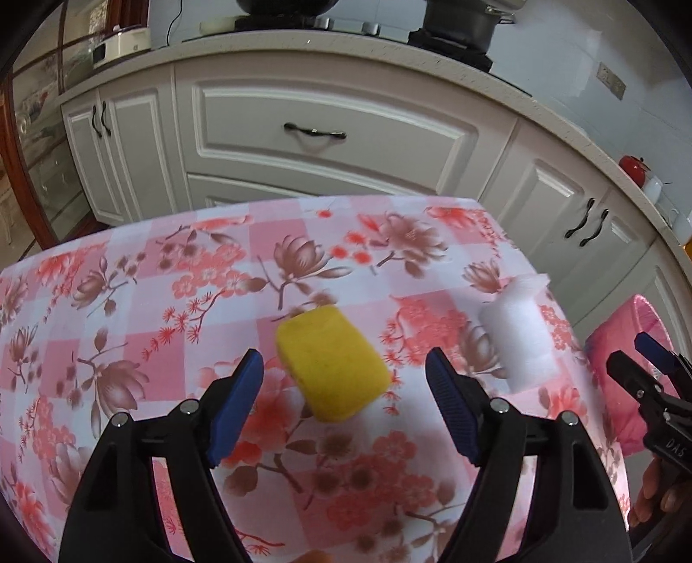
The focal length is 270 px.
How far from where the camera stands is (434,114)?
393 millimetres

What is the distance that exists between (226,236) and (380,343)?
0.17 meters

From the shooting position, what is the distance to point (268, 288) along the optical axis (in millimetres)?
208

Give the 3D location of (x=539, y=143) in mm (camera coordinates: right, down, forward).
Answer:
(375, -272, 357)

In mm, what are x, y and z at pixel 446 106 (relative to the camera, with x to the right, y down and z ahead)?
(180, -316, 370)

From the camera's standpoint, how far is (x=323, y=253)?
0.24 meters

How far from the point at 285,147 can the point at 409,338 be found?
48.9cm

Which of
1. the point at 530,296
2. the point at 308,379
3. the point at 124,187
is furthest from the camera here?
the point at 124,187

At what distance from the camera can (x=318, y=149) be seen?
500 millimetres

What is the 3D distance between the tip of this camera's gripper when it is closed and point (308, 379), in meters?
0.03

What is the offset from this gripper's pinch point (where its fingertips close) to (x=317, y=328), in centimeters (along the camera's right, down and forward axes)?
(-1.6, -0.9, 2.8)

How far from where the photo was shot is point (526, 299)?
0.19m

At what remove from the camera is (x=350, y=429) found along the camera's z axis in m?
0.15

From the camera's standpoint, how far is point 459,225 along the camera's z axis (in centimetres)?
31.4

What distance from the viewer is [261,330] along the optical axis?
185 millimetres

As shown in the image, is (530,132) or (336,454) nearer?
(336,454)

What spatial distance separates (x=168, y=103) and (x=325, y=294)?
0.65m

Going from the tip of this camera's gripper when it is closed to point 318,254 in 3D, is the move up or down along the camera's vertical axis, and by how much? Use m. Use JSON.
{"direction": "up", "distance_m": 0.062}

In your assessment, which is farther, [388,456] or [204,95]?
[204,95]

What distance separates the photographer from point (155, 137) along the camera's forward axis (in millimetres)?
510

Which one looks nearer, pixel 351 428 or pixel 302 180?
pixel 351 428

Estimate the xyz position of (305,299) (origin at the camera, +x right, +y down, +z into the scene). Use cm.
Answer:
(-3.1, 1.1, 20.8)

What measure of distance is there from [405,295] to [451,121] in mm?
378

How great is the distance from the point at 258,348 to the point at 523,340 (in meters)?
0.21

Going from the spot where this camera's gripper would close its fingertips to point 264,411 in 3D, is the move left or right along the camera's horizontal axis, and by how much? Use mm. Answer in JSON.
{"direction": "left", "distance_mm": 50}

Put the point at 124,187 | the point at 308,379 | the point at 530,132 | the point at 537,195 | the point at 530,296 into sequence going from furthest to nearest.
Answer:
the point at 124,187
the point at 537,195
the point at 530,132
the point at 530,296
the point at 308,379

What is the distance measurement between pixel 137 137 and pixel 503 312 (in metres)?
0.92
